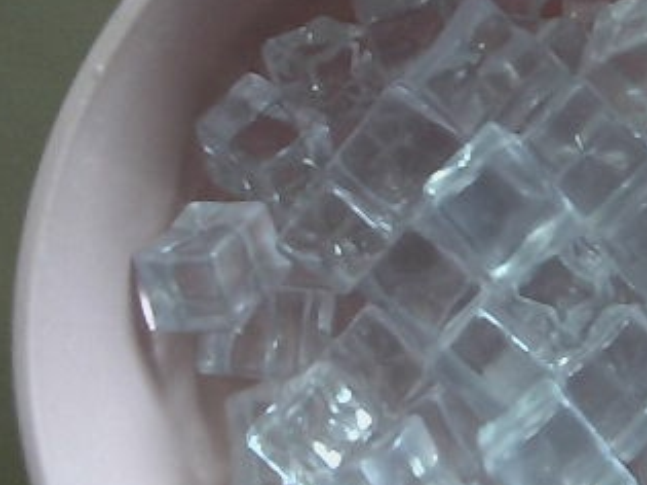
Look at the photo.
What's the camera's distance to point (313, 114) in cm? Close to 20.8 cm.
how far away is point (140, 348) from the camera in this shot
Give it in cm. Roughly 20.8 cm from the viewpoint.
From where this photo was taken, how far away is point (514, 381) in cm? It's 20.0 cm away.
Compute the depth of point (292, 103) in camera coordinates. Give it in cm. I'd estimate 20.8 cm.
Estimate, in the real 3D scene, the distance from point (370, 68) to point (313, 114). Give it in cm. It's about 1.6 cm.
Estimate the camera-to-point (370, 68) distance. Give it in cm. Depth: 20.5 cm.
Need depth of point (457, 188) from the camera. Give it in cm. 19.4 cm from the camera.
